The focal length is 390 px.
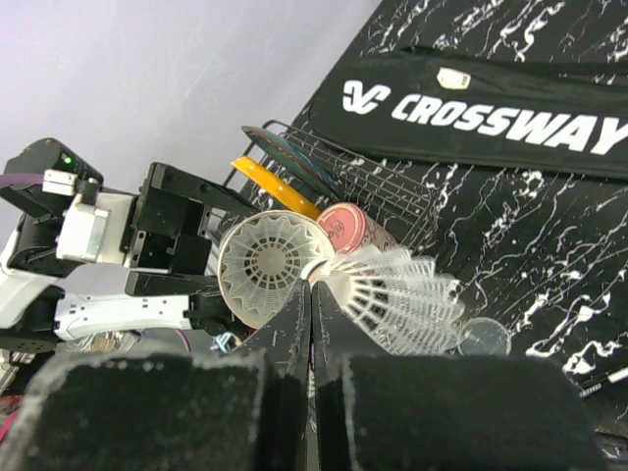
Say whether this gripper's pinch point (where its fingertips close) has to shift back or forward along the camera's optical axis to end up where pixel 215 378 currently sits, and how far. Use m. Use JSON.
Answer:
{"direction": "back", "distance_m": 0.116}

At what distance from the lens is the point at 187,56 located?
2.404ft

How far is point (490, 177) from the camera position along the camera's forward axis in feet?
1.90

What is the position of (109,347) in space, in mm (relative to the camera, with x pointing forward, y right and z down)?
(955, -523, 271)

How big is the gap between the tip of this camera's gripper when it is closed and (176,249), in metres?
0.25

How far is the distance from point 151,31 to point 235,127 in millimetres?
245

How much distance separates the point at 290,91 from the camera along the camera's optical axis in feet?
2.94

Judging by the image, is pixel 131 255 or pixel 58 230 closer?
pixel 131 255

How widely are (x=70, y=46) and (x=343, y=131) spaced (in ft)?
1.62

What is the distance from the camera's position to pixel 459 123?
2.080 ft

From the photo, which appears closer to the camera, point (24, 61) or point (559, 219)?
point (559, 219)

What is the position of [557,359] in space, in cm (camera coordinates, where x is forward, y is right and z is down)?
(45.1, 28.5, 14.2)

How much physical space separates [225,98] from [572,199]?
668mm

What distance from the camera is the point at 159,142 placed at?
78.7 centimetres

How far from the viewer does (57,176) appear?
0.925 ft

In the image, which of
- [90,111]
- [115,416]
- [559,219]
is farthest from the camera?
[90,111]

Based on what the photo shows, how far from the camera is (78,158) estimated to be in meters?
0.34

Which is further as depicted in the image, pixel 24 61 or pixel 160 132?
pixel 160 132

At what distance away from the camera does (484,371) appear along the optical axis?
0.03 metres

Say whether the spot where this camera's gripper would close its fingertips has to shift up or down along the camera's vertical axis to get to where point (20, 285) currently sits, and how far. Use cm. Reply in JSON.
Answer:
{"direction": "down", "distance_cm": 3.4}

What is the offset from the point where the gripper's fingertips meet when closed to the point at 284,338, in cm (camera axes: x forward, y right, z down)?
(-6.1, -0.6, 0.3)

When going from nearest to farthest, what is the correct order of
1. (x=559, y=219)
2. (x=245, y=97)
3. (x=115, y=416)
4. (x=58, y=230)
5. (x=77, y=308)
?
(x=115, y=416), (x=58, y=230), (x=559, y=219), (x=77, y=308), (x=245, y=97)

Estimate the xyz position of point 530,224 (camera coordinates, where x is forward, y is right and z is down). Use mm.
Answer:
(523, 291, -21)

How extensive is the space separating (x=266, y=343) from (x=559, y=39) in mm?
725

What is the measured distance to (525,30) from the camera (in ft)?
2.08

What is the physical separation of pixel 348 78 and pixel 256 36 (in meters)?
0.21

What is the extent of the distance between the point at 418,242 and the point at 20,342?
604 mm
